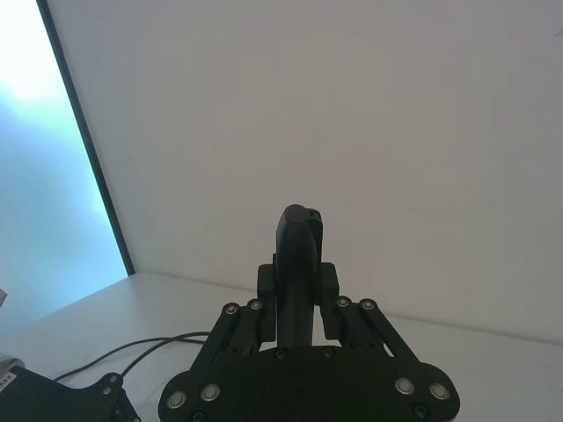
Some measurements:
what depth is the point at (424, 284) at
(in millimetres) A rough figure will do. Leave out the unit.
533

What depth does the camera see the point at (124, 166) at? (in millimetres) A rough figure will do. Leave out the unit.
850

distance from camera to the point at (490, 20)? (in millimetres) A rough figure will do. Leave out the unit.
383

